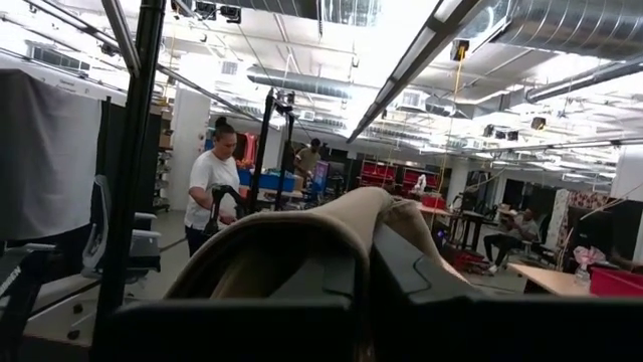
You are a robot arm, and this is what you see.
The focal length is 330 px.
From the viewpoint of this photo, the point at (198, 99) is 5.56m away.
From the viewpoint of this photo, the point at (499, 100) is 5.48m away.
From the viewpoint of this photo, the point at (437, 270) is 0.07m away.
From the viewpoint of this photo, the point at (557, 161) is 5.44m away.
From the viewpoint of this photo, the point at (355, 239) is 0.08m away.
